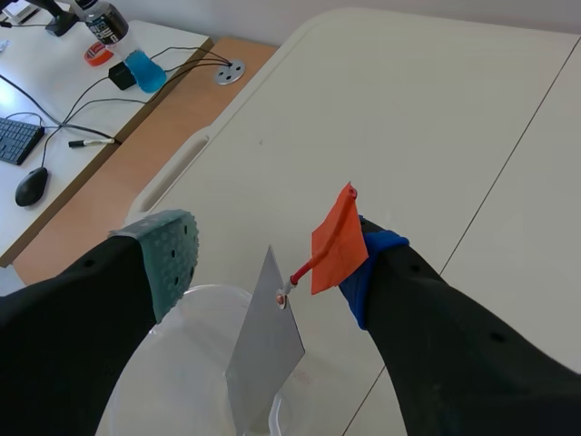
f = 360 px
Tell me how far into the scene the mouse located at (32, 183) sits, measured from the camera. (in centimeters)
77.5 centimeters

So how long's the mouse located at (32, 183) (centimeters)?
9.0 centimeters

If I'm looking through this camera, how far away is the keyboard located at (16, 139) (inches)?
35.4 inches

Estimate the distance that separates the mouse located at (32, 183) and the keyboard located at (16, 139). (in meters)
0.222 meters

